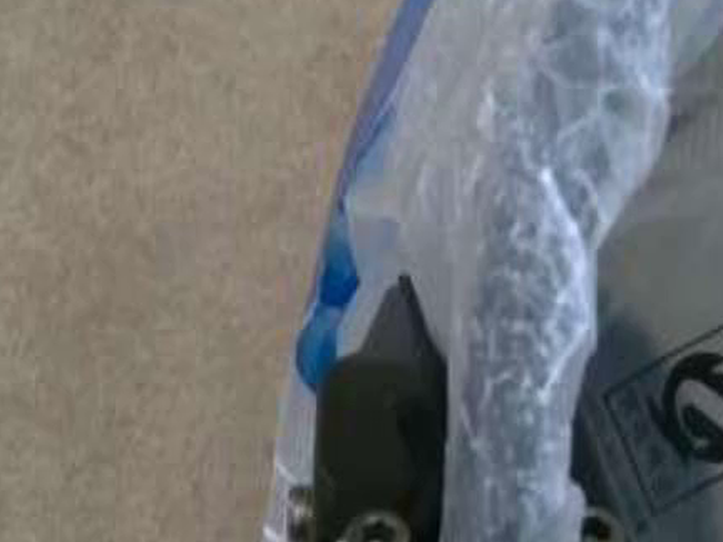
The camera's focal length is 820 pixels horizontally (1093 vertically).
Query: Tell me the distance from the viewpoint to the point at (x=297, y=161).
Result: 45.0 cm, roughly.
Query: How far off is the point at (x=218, y=275) from whoever took this picture?
Result: About 42.5 cm.
Query: Depth estimate for the point at (x=0, y=230), please.
Result: Somewhere near 42.4 cm.
Query: The point at (x=231, y=327) is how far from the camera?
Result: Around 41.7 cm.
Query: Estimate how far the point at (x=67, y=208) lies from the point at (x=188, y=484) in the physical scene.
Result: Somewhere around 13.1 cm.
